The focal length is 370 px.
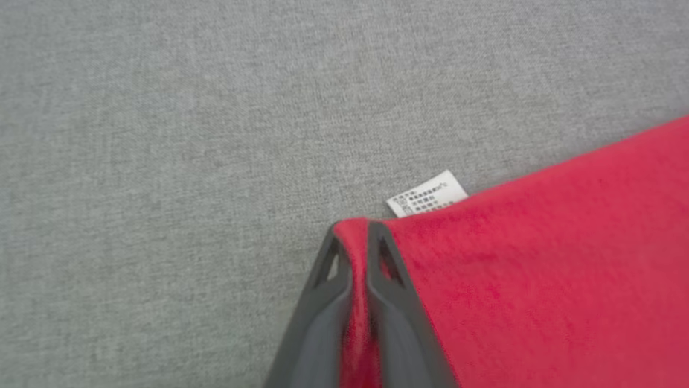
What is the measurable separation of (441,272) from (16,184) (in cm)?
16.8

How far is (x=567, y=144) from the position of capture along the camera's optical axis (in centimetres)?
14.2

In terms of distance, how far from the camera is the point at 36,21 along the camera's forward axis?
0.18 m

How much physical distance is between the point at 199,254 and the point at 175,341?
30 mm

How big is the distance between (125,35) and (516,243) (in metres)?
0.19

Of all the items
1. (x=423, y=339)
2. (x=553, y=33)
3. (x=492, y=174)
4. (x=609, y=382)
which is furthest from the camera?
(x=553, y=33)

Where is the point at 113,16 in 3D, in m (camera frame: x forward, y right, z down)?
(0.178, -0.108, -0.083)

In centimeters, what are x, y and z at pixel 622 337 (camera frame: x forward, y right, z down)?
(11.0, 9.1, 4.7)

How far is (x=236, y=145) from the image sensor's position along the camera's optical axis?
149 mm

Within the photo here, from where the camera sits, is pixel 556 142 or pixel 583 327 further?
pixel 556 142

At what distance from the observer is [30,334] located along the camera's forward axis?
0.13m

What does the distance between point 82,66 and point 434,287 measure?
6.97 inches

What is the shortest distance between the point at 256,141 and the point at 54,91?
0.311 ft

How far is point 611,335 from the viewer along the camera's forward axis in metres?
0.11

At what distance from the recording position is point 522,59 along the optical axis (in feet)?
0.52

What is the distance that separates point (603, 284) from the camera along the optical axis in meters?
0.12

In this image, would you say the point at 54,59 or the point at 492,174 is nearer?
the point at 492,174

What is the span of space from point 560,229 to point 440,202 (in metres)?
0.04

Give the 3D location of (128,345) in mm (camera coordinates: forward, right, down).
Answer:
(127, -74, 52)

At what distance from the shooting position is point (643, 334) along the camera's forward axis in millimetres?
110

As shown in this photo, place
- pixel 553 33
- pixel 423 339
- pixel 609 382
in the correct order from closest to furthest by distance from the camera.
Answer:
pixel 423 339 → pixel 609 382 → pixel 553 33

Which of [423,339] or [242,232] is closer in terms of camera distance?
[423,339]

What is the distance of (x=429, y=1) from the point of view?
0.17 metres
